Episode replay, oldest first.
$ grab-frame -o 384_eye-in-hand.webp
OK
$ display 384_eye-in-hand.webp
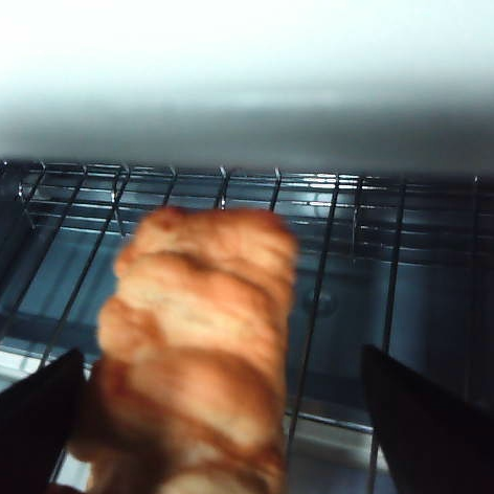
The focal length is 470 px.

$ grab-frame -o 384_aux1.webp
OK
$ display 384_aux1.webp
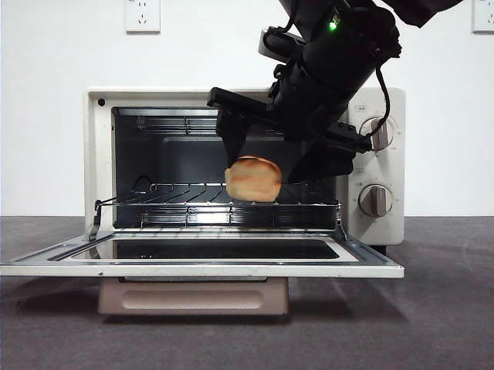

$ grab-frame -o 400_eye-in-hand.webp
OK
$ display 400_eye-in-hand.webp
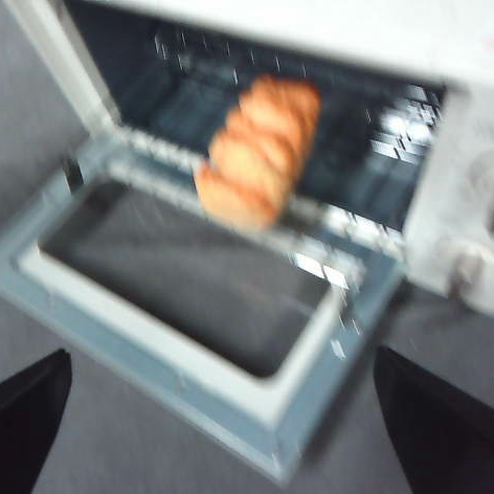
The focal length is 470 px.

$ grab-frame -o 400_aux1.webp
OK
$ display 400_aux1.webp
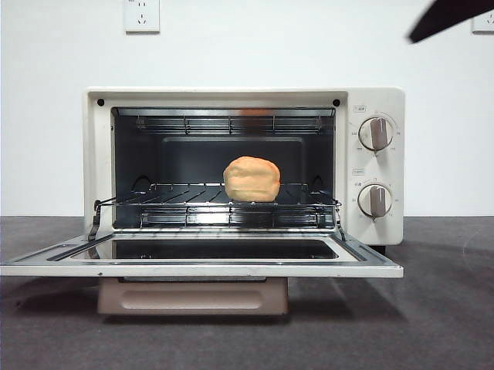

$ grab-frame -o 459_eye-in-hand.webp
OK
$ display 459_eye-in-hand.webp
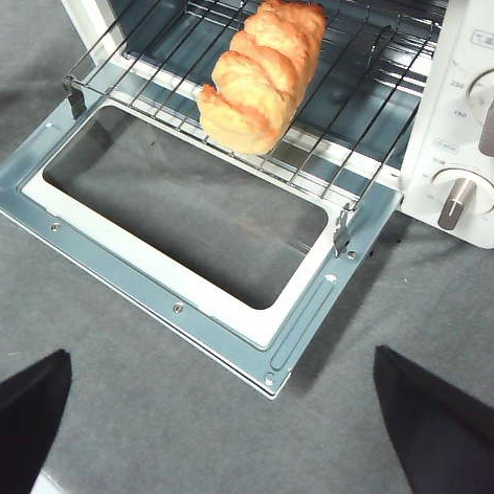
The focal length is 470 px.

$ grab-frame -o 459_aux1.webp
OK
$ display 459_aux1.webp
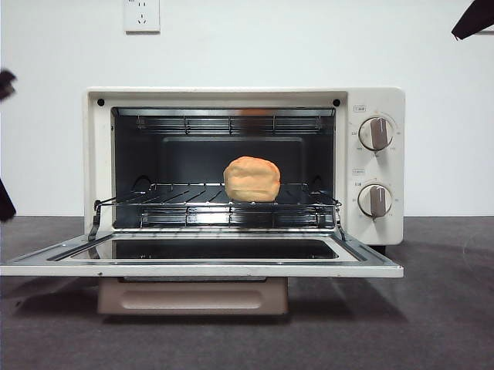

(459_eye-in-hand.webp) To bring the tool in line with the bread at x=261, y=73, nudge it right.
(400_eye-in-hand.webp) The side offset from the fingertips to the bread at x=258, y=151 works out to 2 centimetres to the right.
